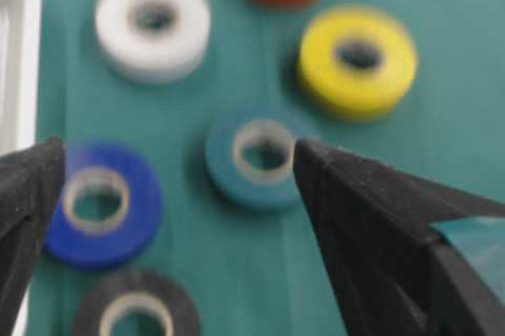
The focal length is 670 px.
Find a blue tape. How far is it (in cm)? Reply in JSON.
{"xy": [84, 250], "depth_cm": 36.5}
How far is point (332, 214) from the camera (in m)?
0.141
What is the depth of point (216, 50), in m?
0.457
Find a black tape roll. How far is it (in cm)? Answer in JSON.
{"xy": [127, 292], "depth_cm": 35.2}
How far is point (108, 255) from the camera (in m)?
0.363
